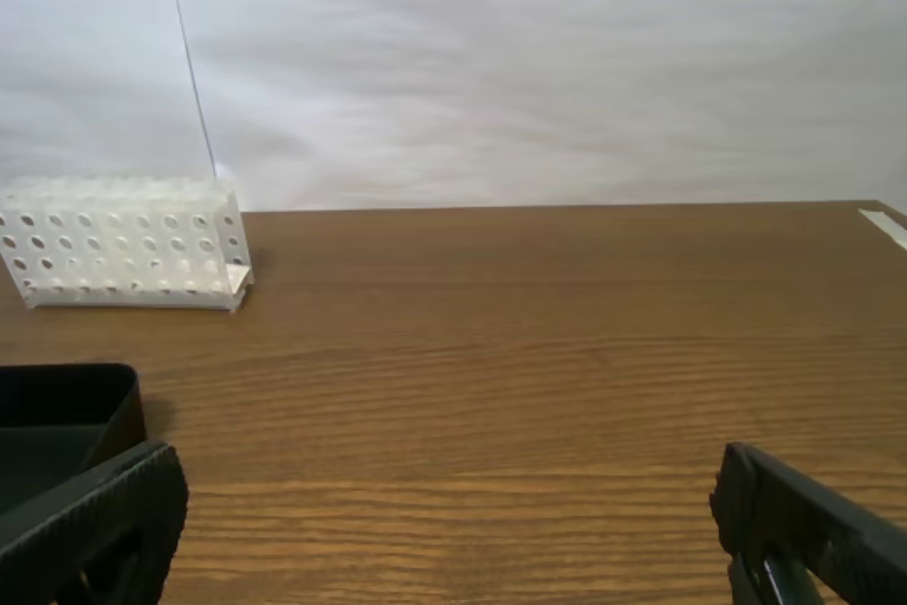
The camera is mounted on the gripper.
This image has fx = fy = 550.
The depth at the white perforated plastic rack at column 131, row 242 is 424 millimeters.
In the left-right direction, the white perforated plastic rack at column 131, row 242 is displaced from the claw by 268 millimeters to the left.
